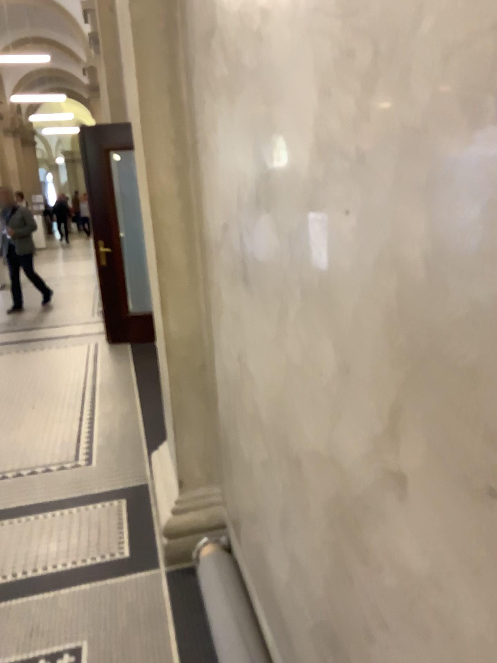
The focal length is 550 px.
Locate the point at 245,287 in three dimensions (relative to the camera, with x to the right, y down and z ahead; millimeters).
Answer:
(-9, -108, 1405)

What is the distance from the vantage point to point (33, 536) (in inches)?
100

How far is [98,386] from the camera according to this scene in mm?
4531

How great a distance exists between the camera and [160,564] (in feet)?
7.47

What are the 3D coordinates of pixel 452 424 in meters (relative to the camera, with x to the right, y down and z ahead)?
(0.22, 0.10, 0.58)

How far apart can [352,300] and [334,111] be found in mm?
269

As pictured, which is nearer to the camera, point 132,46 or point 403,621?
point 403,621

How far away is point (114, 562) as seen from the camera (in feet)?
7.65

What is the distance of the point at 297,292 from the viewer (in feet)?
3.36

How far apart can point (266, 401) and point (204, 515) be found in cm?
117

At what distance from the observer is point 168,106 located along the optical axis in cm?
198

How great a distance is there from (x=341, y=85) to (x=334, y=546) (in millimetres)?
763

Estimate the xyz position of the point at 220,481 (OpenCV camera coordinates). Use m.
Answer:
(-0.12, 0.62, 2.24)

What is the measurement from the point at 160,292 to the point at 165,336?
18 cm

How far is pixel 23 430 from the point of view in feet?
12.3

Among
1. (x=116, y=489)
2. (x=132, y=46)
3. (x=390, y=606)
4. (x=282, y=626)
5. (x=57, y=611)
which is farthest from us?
(x=116, y=489)

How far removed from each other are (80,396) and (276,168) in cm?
366

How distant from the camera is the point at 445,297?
57 centimetres

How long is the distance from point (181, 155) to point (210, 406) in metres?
0.98

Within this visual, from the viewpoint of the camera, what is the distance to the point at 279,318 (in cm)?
115

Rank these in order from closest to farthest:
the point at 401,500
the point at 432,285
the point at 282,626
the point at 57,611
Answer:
1. the point at 432,285
2. the point at 401,500
3. the point at 282,626
4. the point at 57,611

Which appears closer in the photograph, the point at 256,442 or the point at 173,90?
the point at 256,442

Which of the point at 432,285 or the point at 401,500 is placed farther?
the point at 401,500
